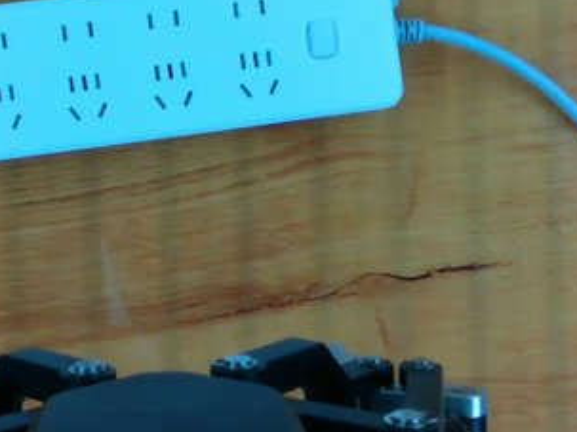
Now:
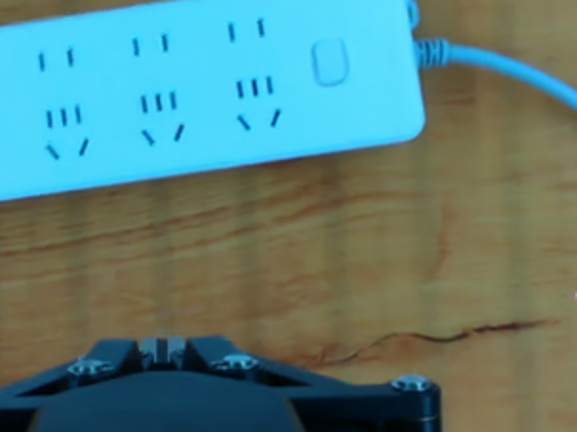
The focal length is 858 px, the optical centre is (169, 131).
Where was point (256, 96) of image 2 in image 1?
[256, 67]
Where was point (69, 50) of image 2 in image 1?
[89, 23]
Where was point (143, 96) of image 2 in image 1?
[156, 65]
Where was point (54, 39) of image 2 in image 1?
[75, 12]
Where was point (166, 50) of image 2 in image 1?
[177, 24]
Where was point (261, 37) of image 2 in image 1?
[262, 14]
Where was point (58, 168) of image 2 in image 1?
[79, 128]
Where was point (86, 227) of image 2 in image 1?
[99, 181]
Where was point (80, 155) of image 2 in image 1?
[100, 117]
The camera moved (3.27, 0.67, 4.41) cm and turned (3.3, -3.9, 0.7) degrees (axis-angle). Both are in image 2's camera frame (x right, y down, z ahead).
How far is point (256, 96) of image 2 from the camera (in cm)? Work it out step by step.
In image 1: (256, 67)
Lens distortion: small
Without the rotation = (256, 67) rotated by (-3.3, 3.9, -0.7) degrees = (315, 115)
Shift in x = 315 - 256 = 59 px
Pixels from centre = 315 - 169 = 146 px
Depth = (focal length * move right - pixels from centre * move ahead) / shift = (858 * 3.27 - 146 * 4.41) / 59 = (2805.66 - 643.86) / 59 = 2161.8 / 59 = 36.6 cm
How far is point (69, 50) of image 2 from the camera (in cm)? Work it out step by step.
In image 1: (89, 23)
Lens distortion: small
Without the rotation = (89, 23) rotated by (-3.3, 3.9, -0.7) degrees = (147, 74)
Shift in x = 147 - 69 = 78 px
Pixels from centre = 147 - 169 = -22 px
Depth = (focal length * move right - pixels from centre * move ahead) / shift = (858 * 3.27 - (-22) * 4.41) / 78 = (2805.66 - (-97.02)) / 78 = 2902.68 / 78 = 37.2 cm
